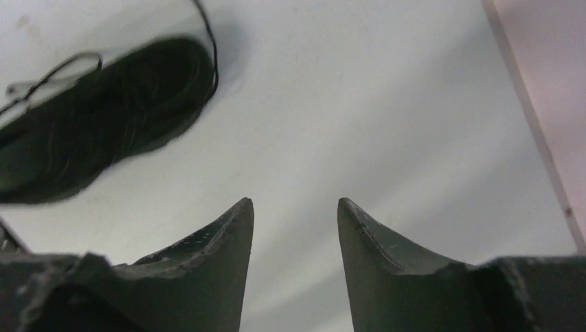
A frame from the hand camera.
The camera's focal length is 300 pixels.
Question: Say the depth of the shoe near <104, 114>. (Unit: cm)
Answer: 28.9 cm

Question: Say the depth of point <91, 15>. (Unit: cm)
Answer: 35.0 cm

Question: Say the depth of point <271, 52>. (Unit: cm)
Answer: 39.0 cm

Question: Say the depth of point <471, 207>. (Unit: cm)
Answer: 47.5 cm

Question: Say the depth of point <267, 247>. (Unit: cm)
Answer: 42.8 cm

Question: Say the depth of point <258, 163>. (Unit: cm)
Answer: 40.8 cm

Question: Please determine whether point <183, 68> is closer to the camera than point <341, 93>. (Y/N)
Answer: Y

